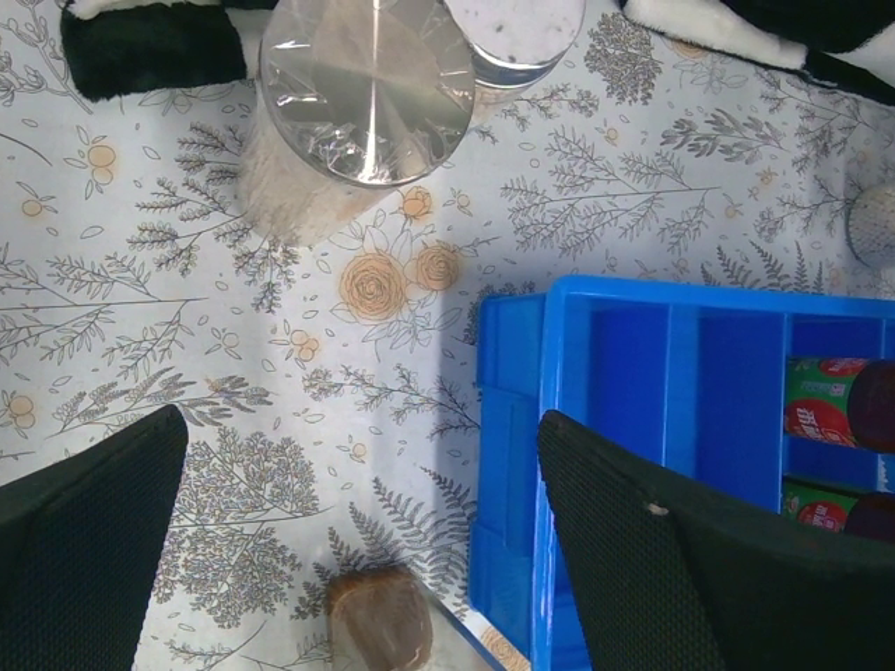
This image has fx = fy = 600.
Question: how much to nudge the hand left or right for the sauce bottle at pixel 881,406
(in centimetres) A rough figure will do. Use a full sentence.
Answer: The horizontal offset in the image from the tool tip to the sauce bottle at pixel 881,406 is 27 cm to the right.

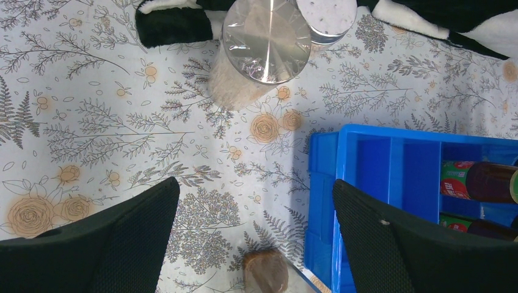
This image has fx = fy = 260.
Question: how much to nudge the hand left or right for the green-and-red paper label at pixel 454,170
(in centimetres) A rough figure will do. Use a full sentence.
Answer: The horizontal offset in the image from the tool tip to the green-and-red paper label at pixel 454,170 is 27 cm to the right.

